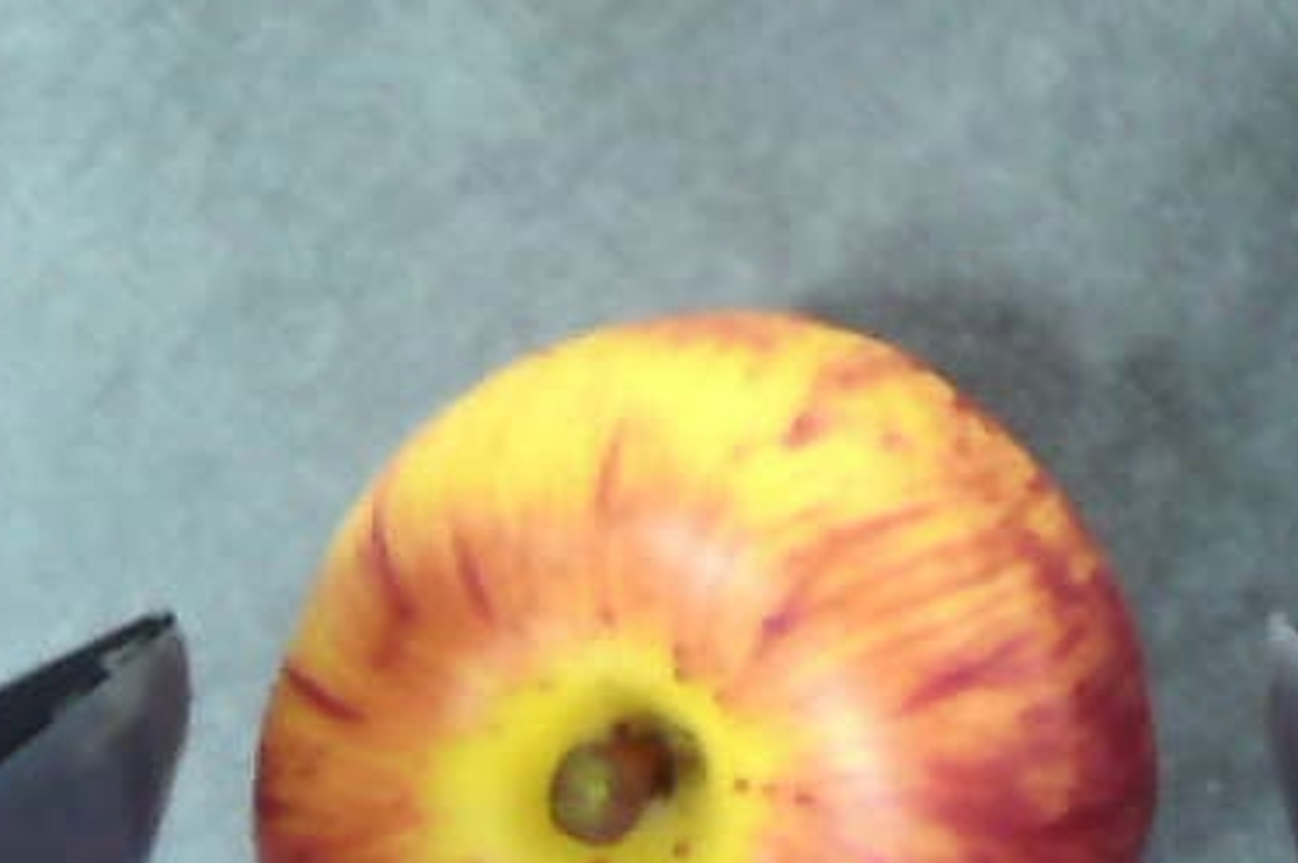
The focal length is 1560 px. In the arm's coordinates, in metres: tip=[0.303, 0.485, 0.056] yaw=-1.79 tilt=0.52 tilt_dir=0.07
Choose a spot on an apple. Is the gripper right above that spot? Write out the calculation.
Apple: at (701, 749)
Going straight down, the gripper lands at: (760, 659)
Offset right in the picture ~ 0.000 m
Offset up in the picture ~ -0.004 m
Picture right, in the arm's axes = (cos(yaw), sin(yaw)) = (cos(-1.79), sin(-1.79)) = (-0.217, -0.976)
Picture up, in the arm's axes = (-sin(yaw), cos(yaw)) = (0.976, -0.217)
Move = offset right * picture right + offset up * picture up = 0.000 * (-0.217, -0.976) + (-0.004) * (0.976, -0.217) = (-0.004, 0.001) m
New position = tip + move = (0.303, 0.485) + (-0.004, 0.001) = (0.299, 0.486) m
Distance to move = sqrt((-0.004)**2 + 0.001**2) = 0.004 m
Lined up (within 0.02 m)? 0.004 < 0.02, so yes
